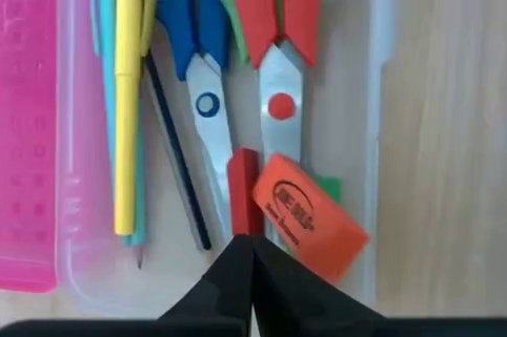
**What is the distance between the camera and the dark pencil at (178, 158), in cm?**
Approx. 15.5 centimetres.

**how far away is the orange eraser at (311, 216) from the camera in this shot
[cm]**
Approx. 11.1 centimetres.

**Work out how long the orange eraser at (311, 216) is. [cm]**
Approx. 4.5 centimetres.

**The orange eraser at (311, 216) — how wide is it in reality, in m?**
Approx. 0.021 metres.

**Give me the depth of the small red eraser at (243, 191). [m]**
Approx. 0.130 metres.

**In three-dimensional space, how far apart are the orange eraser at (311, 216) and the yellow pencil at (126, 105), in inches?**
Approx. 3.8 inches.

